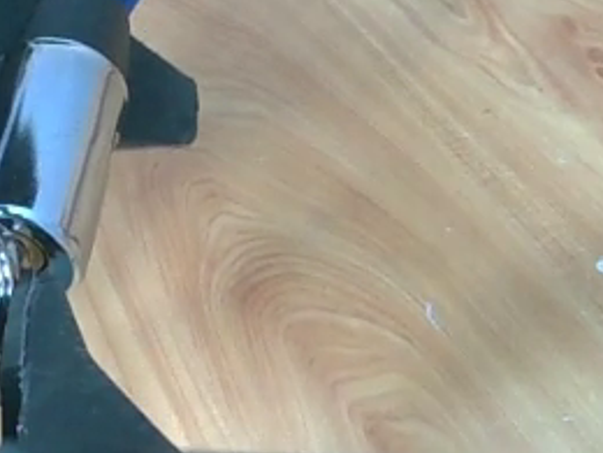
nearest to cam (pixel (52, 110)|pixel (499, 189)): pixel (52, 110)
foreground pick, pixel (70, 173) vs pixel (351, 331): pixel (70, 173)
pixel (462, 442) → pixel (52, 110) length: 14.1 cm
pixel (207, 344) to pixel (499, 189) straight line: 8.6 cm
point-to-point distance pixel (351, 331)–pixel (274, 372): 2.3 cm
